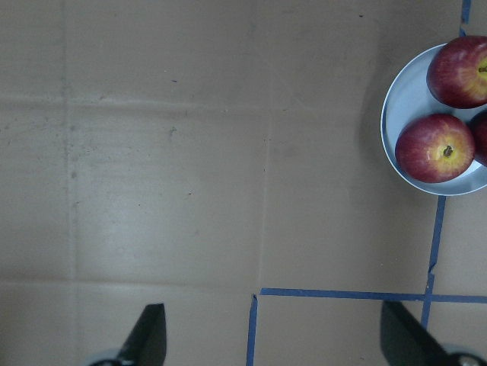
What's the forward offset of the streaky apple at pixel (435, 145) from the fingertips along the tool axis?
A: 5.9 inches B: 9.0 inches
B
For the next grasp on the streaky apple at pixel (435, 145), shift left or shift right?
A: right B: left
A
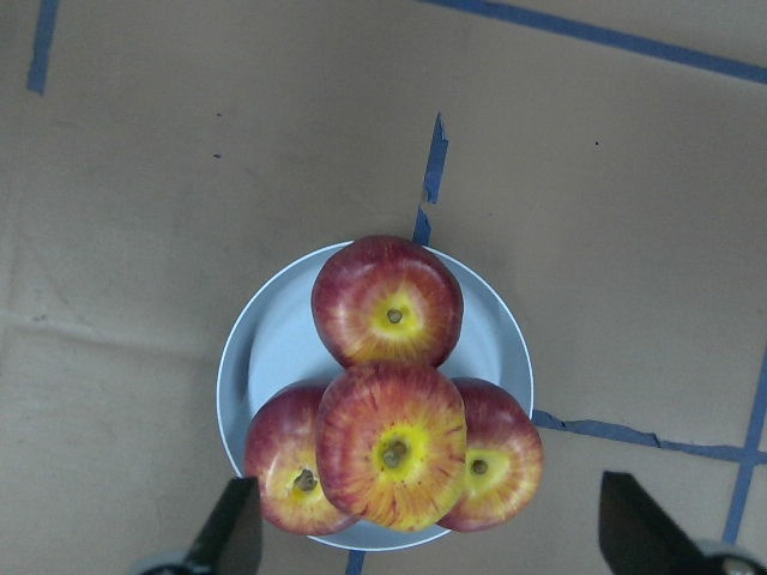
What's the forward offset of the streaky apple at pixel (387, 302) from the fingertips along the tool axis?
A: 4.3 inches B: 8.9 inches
A
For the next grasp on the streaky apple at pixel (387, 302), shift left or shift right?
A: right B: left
B
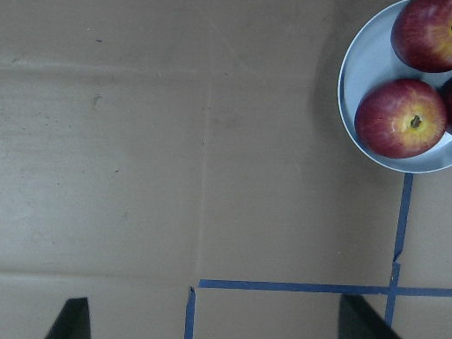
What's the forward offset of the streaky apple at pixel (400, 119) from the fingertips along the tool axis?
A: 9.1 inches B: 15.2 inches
A
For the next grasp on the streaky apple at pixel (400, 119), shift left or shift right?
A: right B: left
A
